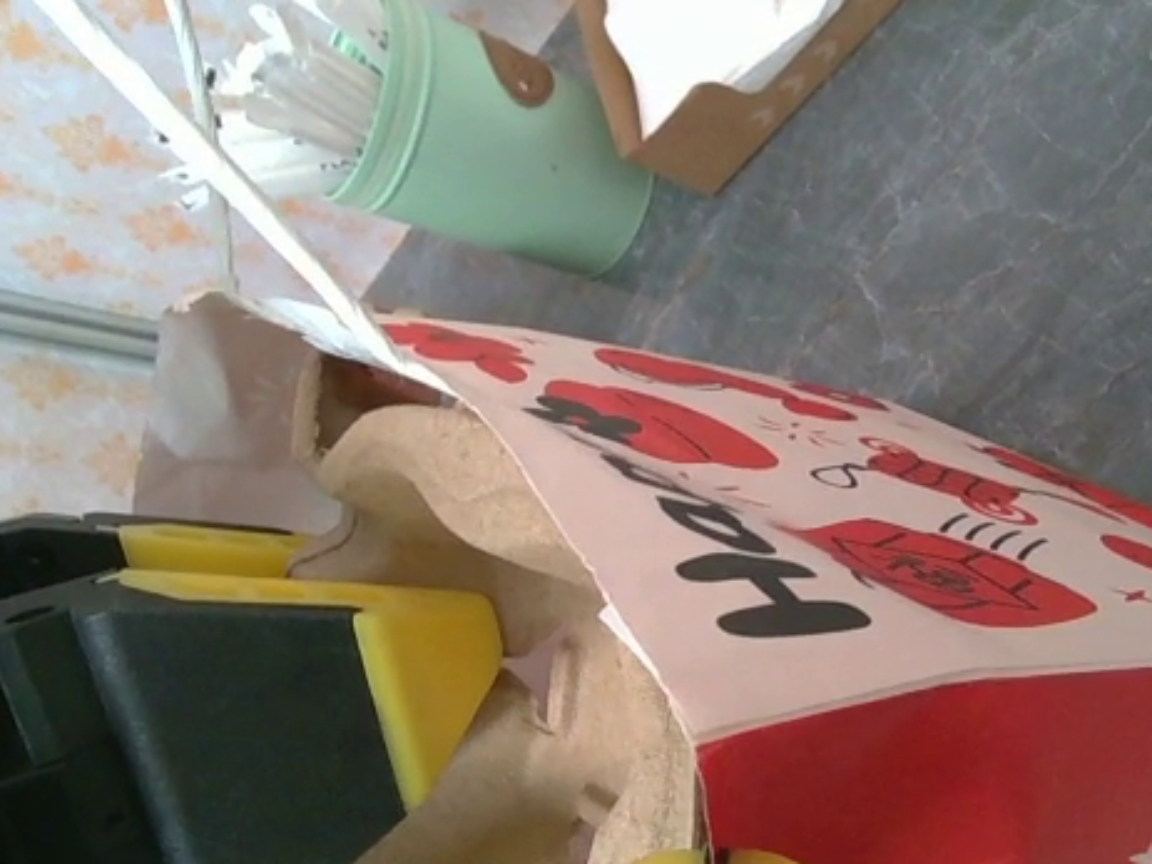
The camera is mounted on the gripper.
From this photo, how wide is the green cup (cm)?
Around 10 centimetres.
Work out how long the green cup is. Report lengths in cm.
Around 15 centimetres.
